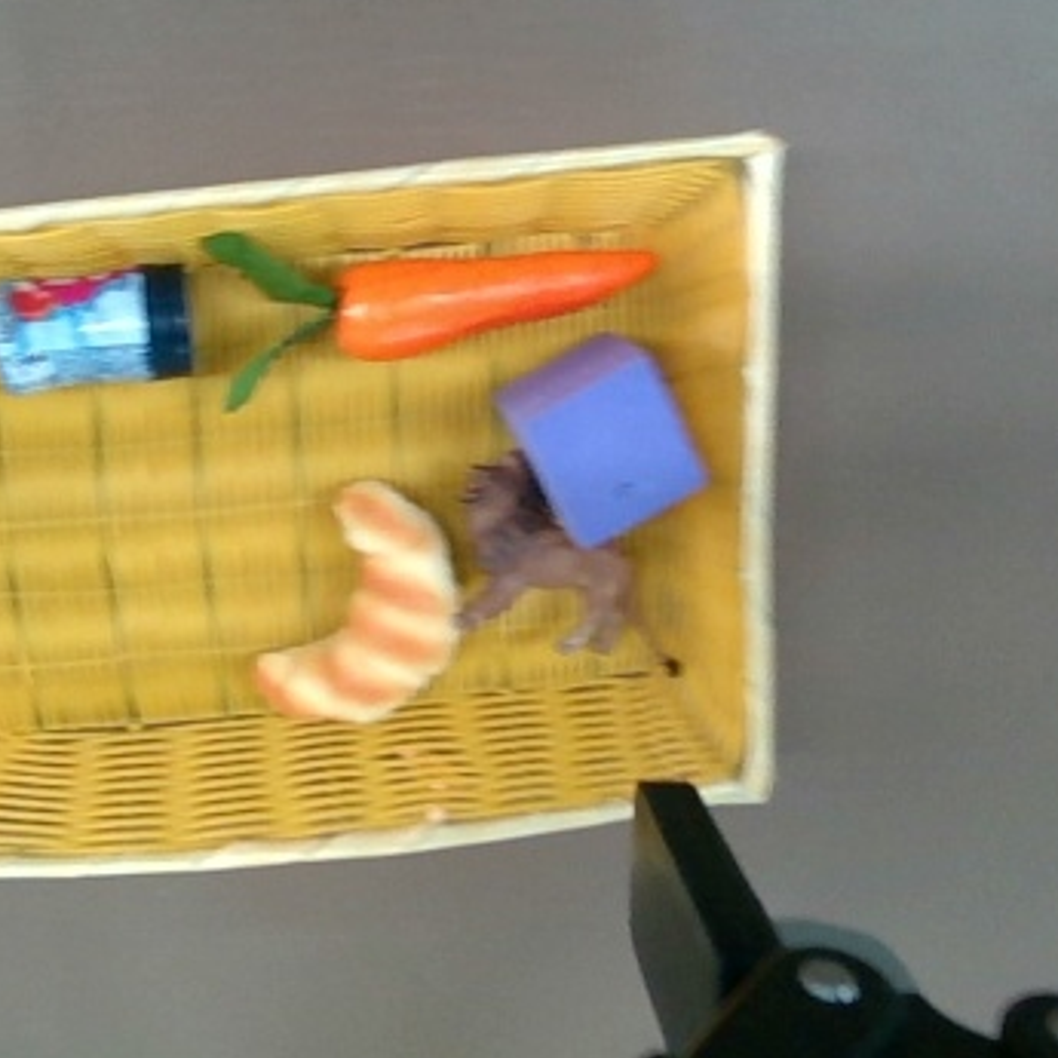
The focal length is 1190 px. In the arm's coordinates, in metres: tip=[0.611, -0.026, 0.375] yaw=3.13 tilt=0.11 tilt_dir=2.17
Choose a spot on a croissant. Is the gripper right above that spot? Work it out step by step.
Croissant: pixel (357, 676)
Spot straight below the gripper: (289, 341)
Offset right in the image ~ 0.026 m
Offset up in the image ~ -0.147 m
Image right, in the arm's axes = (cos(yaw), sin(yaw)) = (cos(3.13), sin(3.13)) = (-1.000, 0.012)
Image up, in the arm's axes = (-sin(yaw), cos(yaw)) = (-0.012, -1.000)
Move = offset right * image right + offset up * image up = 0.026 * (-1.000, 0.012) + (-0.147) * (-0.012, -1.000) = (-0.024, 0.147) m
Goal = tip + move = (0.611, -0.026) + (-0.024, 0.147) = (0.587, 0.121) m
Length of the move = sqrt((-0.024)**2 + 0.147**2) = 0.149 m
Lined up (within 0.02 m)? 0.149 >= 0.02, so no
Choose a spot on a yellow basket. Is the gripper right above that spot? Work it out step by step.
Yellow basket: pixel (65, 571)
Spot straight below the gripper: (289, 341)
Offset right in the image ~ -0.105 m
Offset up in the image ~ -0.105 m
Image right, in the arm's axes = (cos(yaw), sin(yaw)) = (cos(3.13), sin(3.13)) = (-1.000, 0.012)
Image up, in the arm's axes = (-sin(yaw), cos(yaw)) = (-0.012, -1.000)
Move = offset right * image right + offset up * image up = -0.105 * (-1.000, 0.012) + (-0.105) * (-0.012, -1.000) = (0.106, 0.104) m
Goal = tip + move = (0.611, -0.026) + (0.106, 0.104) = (0.717, 0.078) m
Length of the move = sqrt(0.106**2 + 0.104**2) = 0.148 m
Lined up (within 0.02 m)? 0.148 >= 0.02, so no
